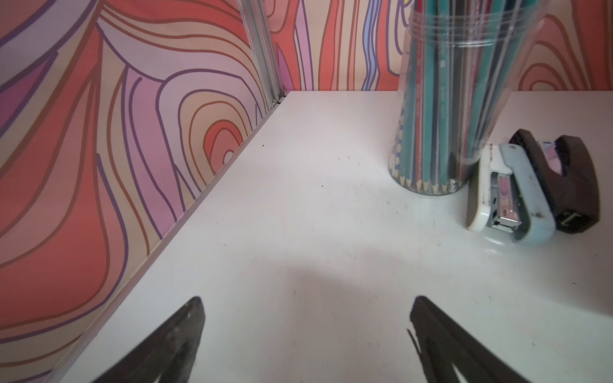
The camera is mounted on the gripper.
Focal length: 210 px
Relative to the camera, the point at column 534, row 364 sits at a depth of 13cm.
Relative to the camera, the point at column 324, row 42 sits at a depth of 40cm.
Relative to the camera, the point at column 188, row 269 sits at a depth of 22cm.
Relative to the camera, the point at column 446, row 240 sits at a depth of 19cm.
